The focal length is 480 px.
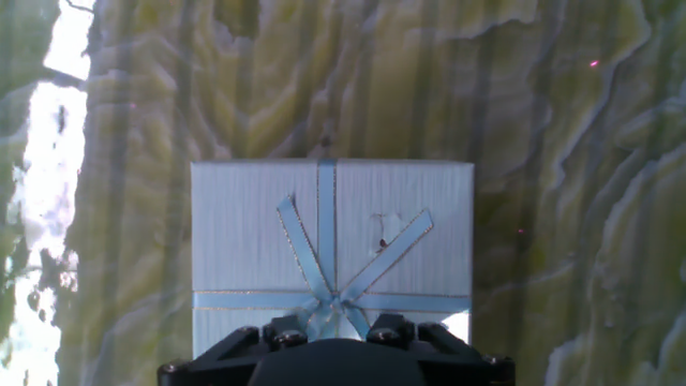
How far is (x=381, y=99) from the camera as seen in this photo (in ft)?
1.057

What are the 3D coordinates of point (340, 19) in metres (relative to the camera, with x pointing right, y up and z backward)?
(-0.004, 0.111, -0.319)

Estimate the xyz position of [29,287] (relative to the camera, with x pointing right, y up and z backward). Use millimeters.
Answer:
(-214, -67, -329)

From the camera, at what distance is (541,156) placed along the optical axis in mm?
325

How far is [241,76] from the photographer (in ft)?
1.051

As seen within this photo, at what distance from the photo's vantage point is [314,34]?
319 mm

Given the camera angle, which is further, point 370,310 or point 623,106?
point 623,106

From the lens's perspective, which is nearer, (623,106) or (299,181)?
(299,181)

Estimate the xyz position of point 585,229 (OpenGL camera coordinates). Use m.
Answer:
(0.162, -0.028, -0.328)

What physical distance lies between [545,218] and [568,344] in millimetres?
89

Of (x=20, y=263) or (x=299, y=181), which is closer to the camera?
(x=299, y=181)

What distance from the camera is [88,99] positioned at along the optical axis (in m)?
0.321

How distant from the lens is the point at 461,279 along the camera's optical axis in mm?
241

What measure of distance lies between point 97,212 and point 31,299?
0.075 metres

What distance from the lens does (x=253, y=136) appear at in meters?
0.323

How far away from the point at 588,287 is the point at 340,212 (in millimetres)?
195

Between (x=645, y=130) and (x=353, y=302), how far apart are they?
0.235m

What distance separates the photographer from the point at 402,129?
32.4 centimetres

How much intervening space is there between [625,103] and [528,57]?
72 mm

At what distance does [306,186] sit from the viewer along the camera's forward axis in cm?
24.9

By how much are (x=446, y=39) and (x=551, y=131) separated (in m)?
0.093
